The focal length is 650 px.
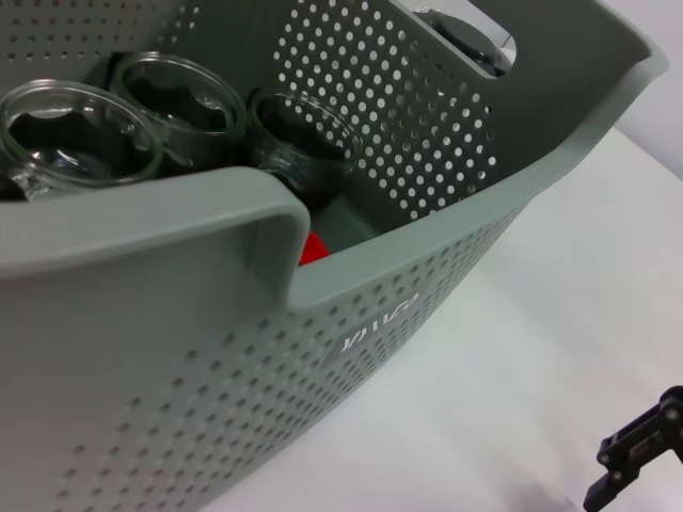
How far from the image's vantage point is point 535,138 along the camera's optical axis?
13.81 inches

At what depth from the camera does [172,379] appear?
0.136 metres

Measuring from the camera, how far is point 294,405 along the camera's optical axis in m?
0.224

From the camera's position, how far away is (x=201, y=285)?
11.2 cm

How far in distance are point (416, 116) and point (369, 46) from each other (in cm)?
5.3

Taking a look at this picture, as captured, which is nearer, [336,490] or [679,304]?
[336,490]

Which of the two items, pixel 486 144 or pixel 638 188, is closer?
pixel 486 144

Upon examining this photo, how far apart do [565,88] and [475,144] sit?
0.058m

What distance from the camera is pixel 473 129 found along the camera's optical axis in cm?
37.5

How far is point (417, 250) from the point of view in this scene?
6.55 inches

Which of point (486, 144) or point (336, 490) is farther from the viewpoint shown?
point (486, 144)

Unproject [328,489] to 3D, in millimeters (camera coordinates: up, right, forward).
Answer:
(-102, -3, 291)

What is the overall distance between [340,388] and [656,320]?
372mm

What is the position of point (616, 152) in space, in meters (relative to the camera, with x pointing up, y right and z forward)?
(0.130, 0.338, 0.786)

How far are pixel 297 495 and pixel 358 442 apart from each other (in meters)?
0.046

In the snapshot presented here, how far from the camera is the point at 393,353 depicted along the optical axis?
0.324 metres

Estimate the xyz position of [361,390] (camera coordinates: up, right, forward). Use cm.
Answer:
(-6.8, 1.4, 34.1)

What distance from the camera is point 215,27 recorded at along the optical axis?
16.75 inches

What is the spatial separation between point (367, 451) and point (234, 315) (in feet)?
0.666

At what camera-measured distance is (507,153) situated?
363mm

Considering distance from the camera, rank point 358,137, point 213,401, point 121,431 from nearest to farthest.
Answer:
point 121,431, point 213,401, point 358,137

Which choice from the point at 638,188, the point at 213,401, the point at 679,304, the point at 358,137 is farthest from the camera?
the point at 638,188

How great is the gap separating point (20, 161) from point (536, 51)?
0.842 feet
